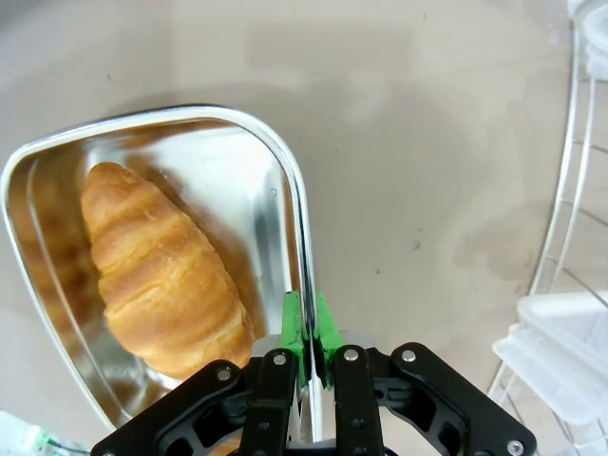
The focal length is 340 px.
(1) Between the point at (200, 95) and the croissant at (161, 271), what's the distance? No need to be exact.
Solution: About 9 cm, straight-line.
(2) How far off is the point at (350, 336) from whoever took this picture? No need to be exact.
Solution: Around 12 cm.
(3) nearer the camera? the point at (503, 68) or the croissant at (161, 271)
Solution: It looks like the croissant at (161, 271) is nearer.
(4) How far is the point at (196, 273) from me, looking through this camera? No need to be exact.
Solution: I'd estimate 13 cm.
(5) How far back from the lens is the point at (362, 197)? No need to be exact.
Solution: Looks like 18 cm.
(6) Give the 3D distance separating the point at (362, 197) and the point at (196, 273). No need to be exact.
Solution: roughly 9 cm
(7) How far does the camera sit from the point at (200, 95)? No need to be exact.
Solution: About 16 cm from the camera.
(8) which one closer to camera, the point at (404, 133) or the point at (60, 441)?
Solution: the point at (404, 133)
